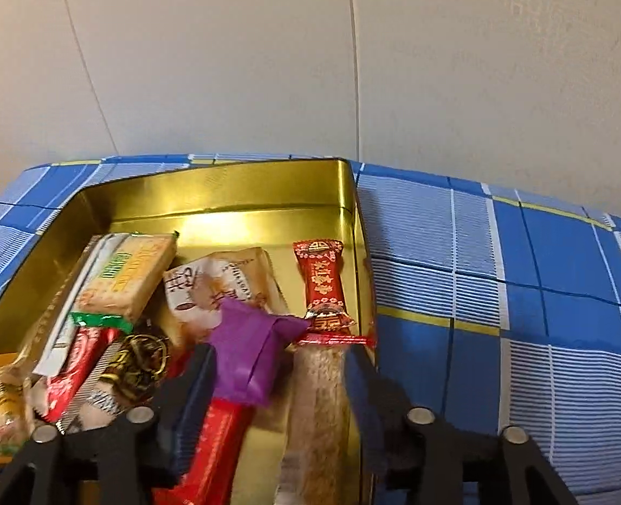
By how much does the camera's distance to the point at (x=283, y=285) exceed its distance to the point at (x=402, y=336)? Round it. Tell me briefly. Around 0.03 meters, I think.
By how much does the camera's distance to the plain wallpapered wall near (x=444, y=48) exceed its distance to the blue checked tablecloth near (x=552, y=297)? Round it. Tell me briefly. Around 0.06 meters, I think.
By how much does the camera's distance to the point at (x=248, y=392) exceed its distance to the point at (x=362, y=381)? Round it. Tell me briefly. Around 0.06 meters, I think.
How far away does the point at (x=503, y=129) sit from the point where this was shot? Round it. Answer in a sentence. That's 0.30 meters.
Depth of the point at (x=527, y=173) from the viewer? Round it. Answer in a sentence. I'd estimate 0.32 meters.
In this image, is the point at (x=412, y=82) over 0.2 meters away from the camera? Yes.
